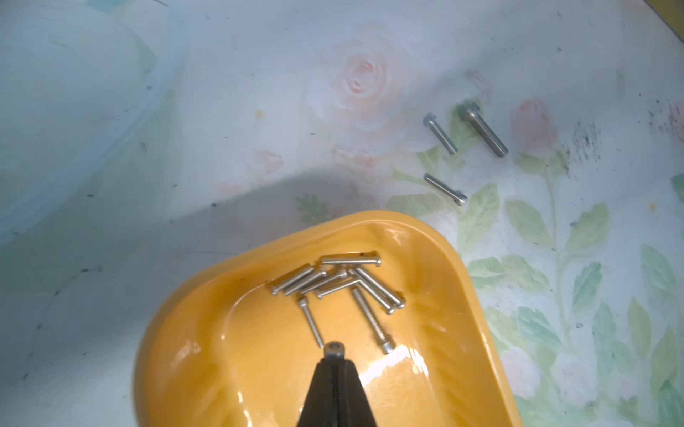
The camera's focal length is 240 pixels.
the surface at (616, 309) depth (cm): 20.0
the surface at (470, 89) depth (cm): 19.8
the surface at (170, 229) depth (cm): 16.5
the surface at (190, 52) depth (cm): 17.5
